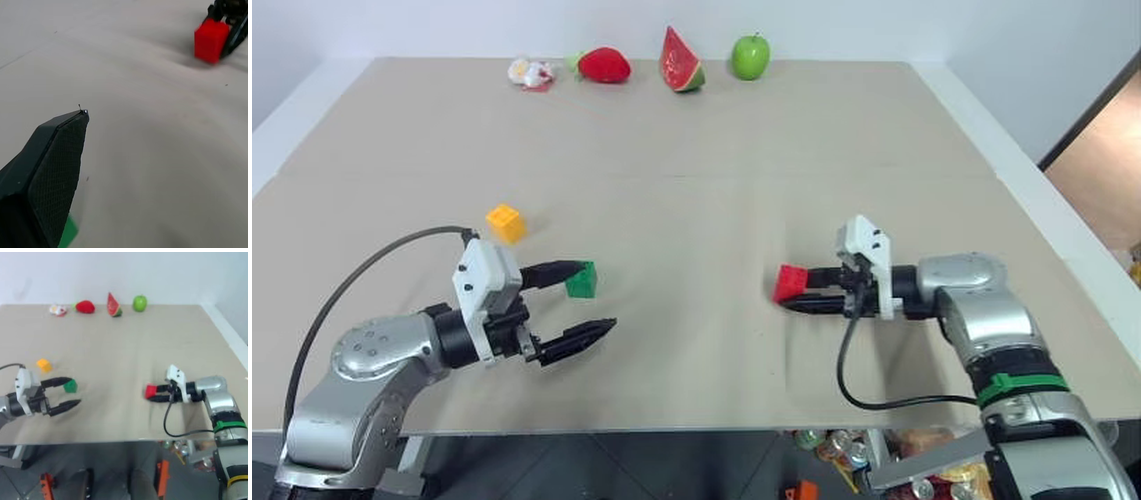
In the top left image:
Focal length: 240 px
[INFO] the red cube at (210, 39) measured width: 39 millimetres
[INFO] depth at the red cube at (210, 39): 287 millimetres
